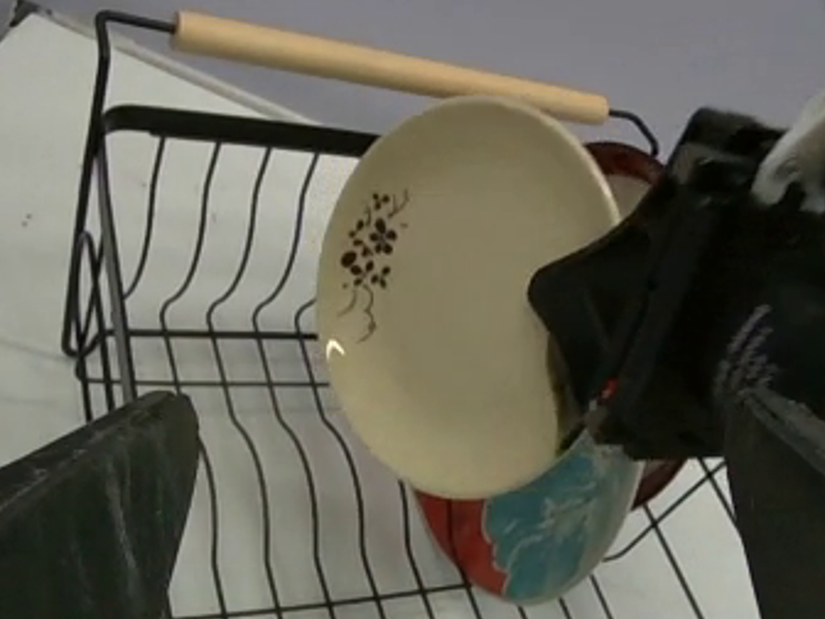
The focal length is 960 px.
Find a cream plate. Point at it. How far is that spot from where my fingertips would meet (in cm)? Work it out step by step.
Where the fingertips would meet: at (460, 410), depth ≈ 14.9 cm
Cream plate: at (477, 192), depth ≈ 36.7 cm
Ahead = object depth − fingertip depth = 36.7 − 14.9 = 21.8 cm
Right of the fingertips ≈ -0.2 cm
Down from the fingertips ≈ -5.9 cm
Distance = √(ahead² + right² + down²) = √(21.8² + (-0.2)² + (-5.9)²) = 22.6 cm
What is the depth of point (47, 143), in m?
0.612
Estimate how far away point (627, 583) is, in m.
0.571
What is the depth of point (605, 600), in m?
0.553
